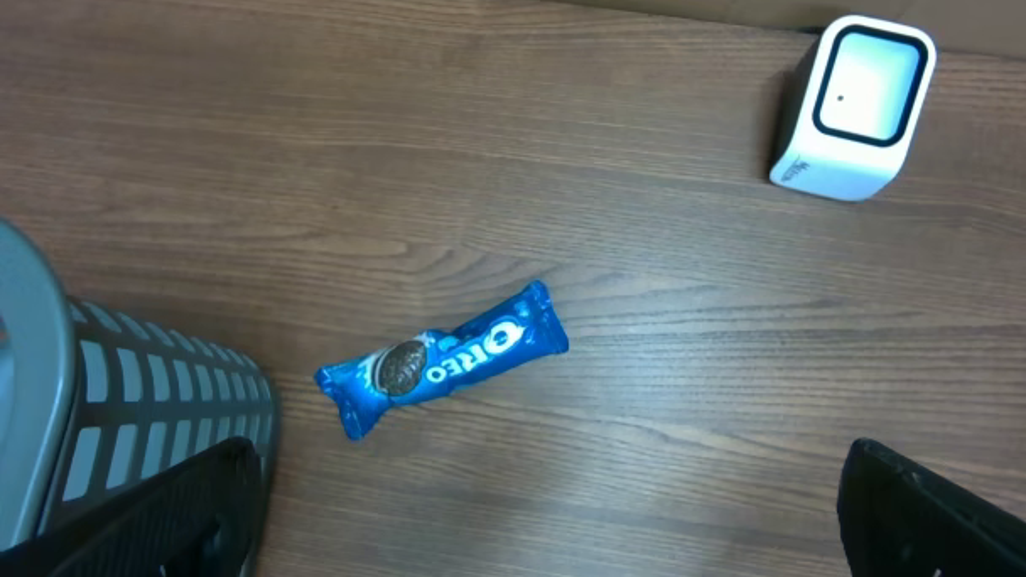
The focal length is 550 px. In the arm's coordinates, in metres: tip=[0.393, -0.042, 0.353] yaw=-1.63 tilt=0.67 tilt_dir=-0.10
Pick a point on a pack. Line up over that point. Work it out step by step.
Pack: at (442, 363)
Spot straight below the gripper: (526, 413)
Offset right in the picture ≈ -0.064 m
Offset up in the picture ≈ 0.037 m
Picture right, in the arm's axes = (cos(yaw), sin(yaw)) = (cos(-1.63), sin(-1.63)) = (-0.059, -0.998)
Picture up, in the arm's axes = (-sin(yaw), cos(yaw)) = (0.998, -0.059)
Move = offset right × picture right + offset up × picture up = -0.064 × (-0.059, -0.998) + 0.037 × (0.998, -0.059) = (0.041, 0.062) m
New position = tip + move = (0.393, -0.042) + (0.041, 0.062) = (0.434, 0.020) m
Distance to move = √(0.041² + 0.062²) = 0.074 m
Lined up already (within 0.02 m)? 0.074 ≥ 0.02, so no
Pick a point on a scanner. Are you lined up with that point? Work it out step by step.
Scanner: at (853, 108)
Spot straight below the gripper: (526, 413)
Offset right in the picture ≈ 0.252 m
Offset up in the picture ≈ 0.232 m
Picture right, in the arm's axes = (cos(yaw), sin(yaw)) = (cos(-1.63), sin(-1.63)) = (-0.059, -0.998)
Picture up, in the arm's axes = (-sin(yaw), cos(yaw)) = (0.998, -0.059)
Move = offset right × picture right + offset up × picture up = 0.252 × (-0.059, -0.998) + 0.232 × (0.998, -0.059) = (0.217, -0.265) m
New position = tip + move = (0.393, -0.042) + (0.217, -0.265) = (0.610, -0.307) m
Distance to move = √(0.217² + (-0.265)²) = 0.343 m
Lined up (within 0.02 m)? 0.343 ≥ 0.02, so no
